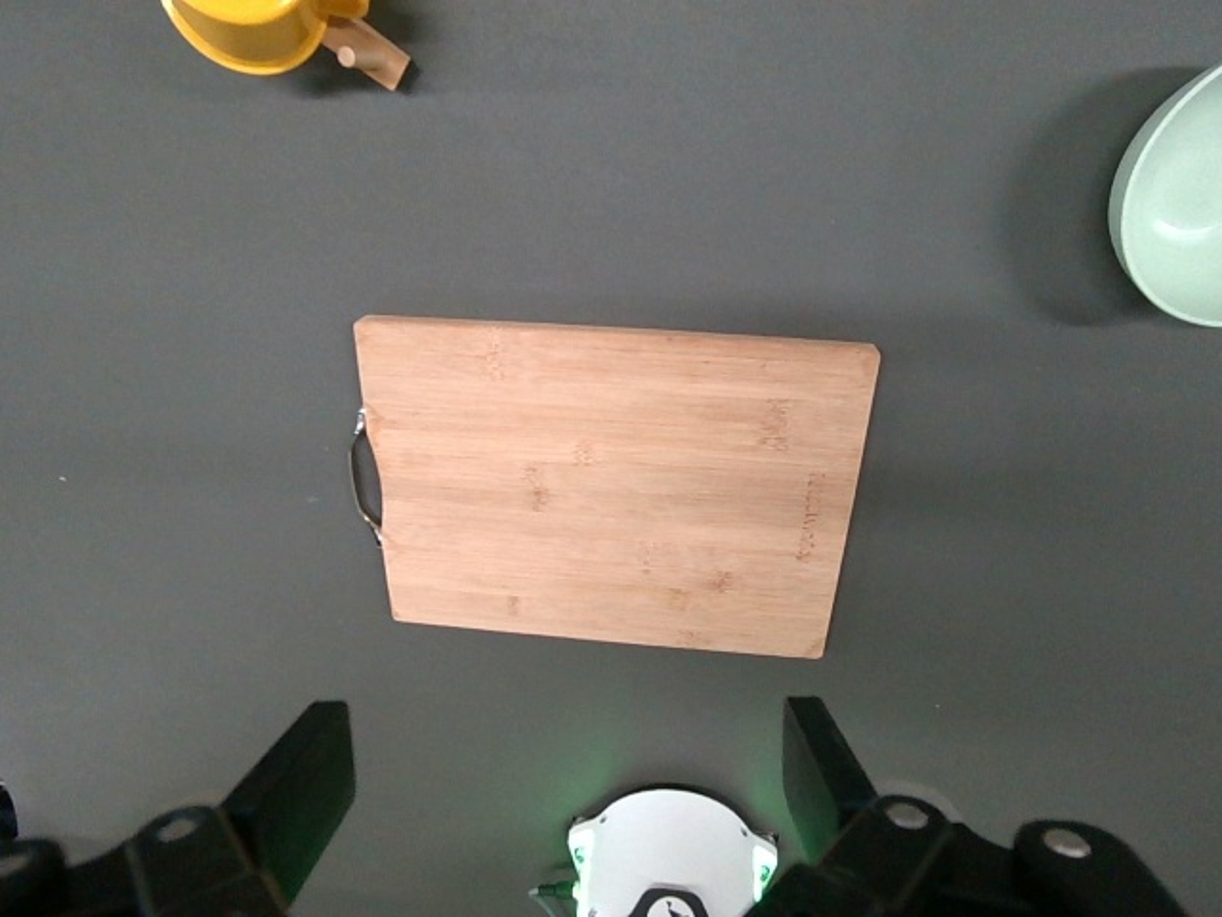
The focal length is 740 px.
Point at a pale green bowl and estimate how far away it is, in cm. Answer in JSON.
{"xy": [1165, 211], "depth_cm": 39.7}
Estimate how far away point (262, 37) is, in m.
0.340
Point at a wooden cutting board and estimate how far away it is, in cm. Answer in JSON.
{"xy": [617, 486], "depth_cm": 50.2}
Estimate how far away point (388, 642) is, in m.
0.598
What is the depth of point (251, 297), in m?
0.483
